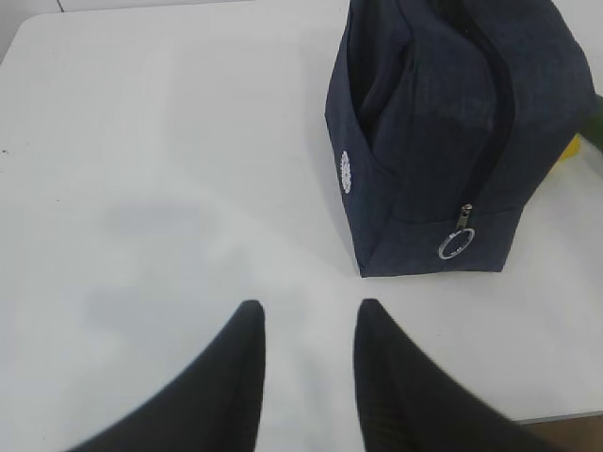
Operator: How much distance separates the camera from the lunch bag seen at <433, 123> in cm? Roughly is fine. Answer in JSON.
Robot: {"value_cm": 27}
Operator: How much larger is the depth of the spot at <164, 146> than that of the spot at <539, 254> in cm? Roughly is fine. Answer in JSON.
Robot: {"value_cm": 8}
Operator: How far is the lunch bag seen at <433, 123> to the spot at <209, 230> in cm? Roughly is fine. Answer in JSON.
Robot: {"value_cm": 22}
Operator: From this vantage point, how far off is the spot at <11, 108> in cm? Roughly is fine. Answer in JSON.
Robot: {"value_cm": 50}
